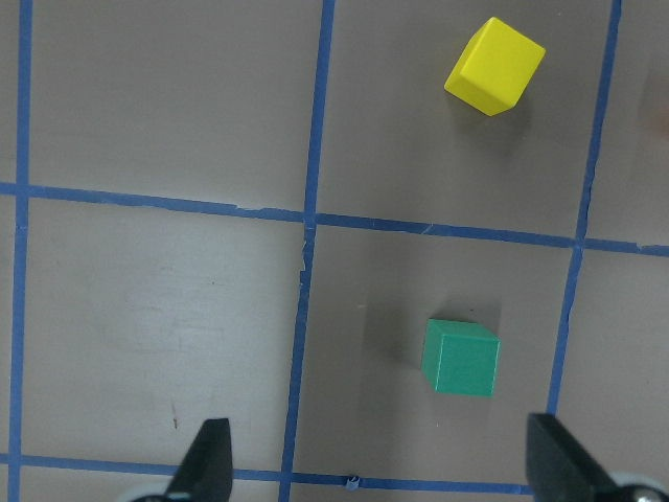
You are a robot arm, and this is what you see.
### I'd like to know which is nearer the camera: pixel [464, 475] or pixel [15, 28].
Pixel [15, 28]

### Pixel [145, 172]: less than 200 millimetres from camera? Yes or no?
No

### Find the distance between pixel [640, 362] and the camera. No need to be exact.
Approximately 450 millimetres

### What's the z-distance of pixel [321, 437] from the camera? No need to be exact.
Approximately 441 millimetres

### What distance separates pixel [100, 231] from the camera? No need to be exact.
Approximately 406 millimetres

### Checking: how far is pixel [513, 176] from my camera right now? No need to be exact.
Approximately 421 millimetres

